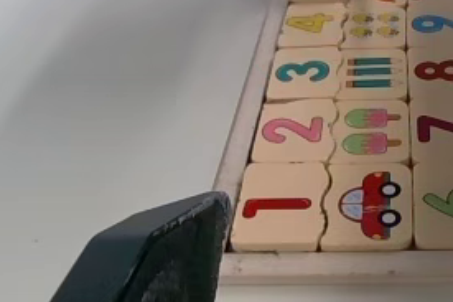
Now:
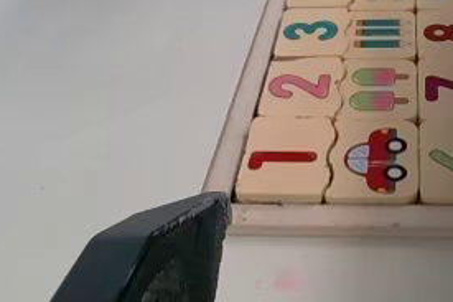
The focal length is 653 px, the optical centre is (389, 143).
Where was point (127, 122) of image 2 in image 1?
[121, 170]
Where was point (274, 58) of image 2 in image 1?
[266, 101]
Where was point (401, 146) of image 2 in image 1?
[394, 190]
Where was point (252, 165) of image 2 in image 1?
[247, 214]
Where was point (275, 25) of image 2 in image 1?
[267, 67]
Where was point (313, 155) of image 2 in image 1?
[308, 202]
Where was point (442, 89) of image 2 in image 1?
[434, 130]
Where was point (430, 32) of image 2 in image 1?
[421, 70]
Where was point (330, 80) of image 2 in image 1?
[322, 122]
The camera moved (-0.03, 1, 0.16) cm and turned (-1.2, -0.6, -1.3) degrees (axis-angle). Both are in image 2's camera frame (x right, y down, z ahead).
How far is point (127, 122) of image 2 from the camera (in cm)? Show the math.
Same point in image 1: (121, 170)
Lens distortion: small
Without the rotation = (121, 170) rotated by (1.2, 0.6, 1.3) degrees = (129, 150)
Shift in y = 150 - 122 = 28 px
Pixels from centre = 150 - 143 = 7 px
Depth = (focal length × move down - pixels from centre × move ahead) / shift = (653 × 1 - 7 × 0.16) / 28 = (653 - 1.12) / 28 = 651.88 / 28 = 23.3 cm
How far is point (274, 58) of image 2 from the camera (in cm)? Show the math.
Same point in image 1: (266, 101)
Lens distortion: small
Without the rotation = (266, 101) rotated by (1.2, 0.6, 1.3) degrees = (274, 85)
Shift in y = 85 - 58 = 27 px
Pixels from centre = 85 - 143 = -58 px
Depth = (focal length × move down - pixels from centre × move ahead) / shift = (653 × 1 - (-58) × 0.16) / 27 = (653 - (-9.28)) / 27 = 662.28 / 27 = 24.5 cm
